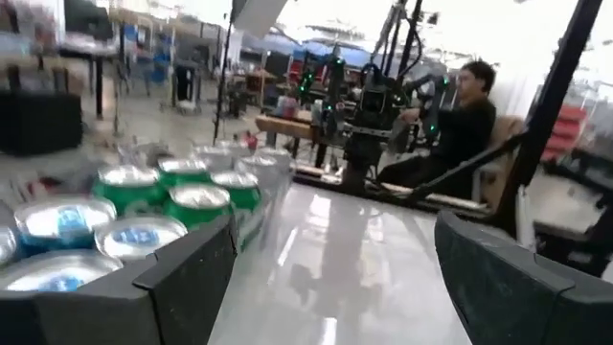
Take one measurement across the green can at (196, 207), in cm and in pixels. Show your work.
Physical size: about 5.8 cm
Edge pixels: (164, 207), (230, 207)
Apparent size = 230 - 164 = 66 px
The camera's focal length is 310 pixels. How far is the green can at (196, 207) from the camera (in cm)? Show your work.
Depth = focal length * physical size / apparent size = 310 * 5.8 / 66 = 27.2 cm
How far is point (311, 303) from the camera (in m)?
0.366
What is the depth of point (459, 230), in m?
0.090
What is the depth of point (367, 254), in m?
0.499
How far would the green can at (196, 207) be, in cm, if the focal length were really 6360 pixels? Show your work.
Depth = focal length * physical size / apparent size = 6360 * 5.8 / 66 = 558.9 cm
